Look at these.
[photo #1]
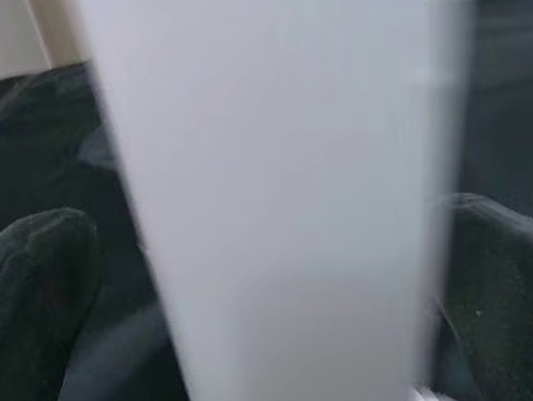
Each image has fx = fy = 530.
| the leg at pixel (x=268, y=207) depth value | 0.070 meters |
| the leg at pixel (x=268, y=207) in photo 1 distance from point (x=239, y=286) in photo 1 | 0.015 meters |
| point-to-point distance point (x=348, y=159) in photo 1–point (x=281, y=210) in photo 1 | 0.011 meters |
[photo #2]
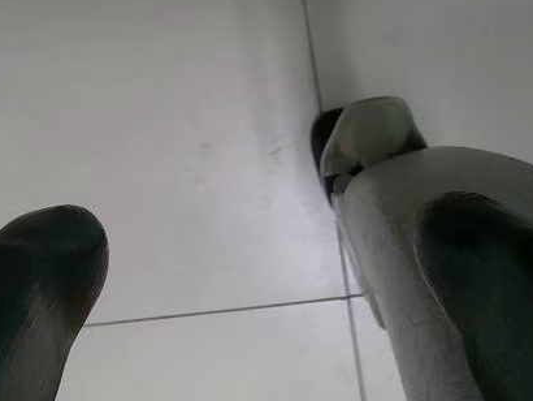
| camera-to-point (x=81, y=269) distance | 0.087 meters |
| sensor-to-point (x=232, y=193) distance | 0.599 meters |
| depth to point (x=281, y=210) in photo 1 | 0.070 meters |
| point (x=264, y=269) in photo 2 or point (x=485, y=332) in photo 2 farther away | Point (x=264, y=269) in photo 2 |
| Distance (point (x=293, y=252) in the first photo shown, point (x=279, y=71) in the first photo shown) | 0.025 meters |
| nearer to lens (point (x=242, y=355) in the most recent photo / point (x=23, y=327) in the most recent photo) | Point (x=23, y=327) in the most recent photo |
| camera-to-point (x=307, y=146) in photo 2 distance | 0.584 meters |
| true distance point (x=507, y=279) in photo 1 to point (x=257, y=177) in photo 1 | 0.037 meters |
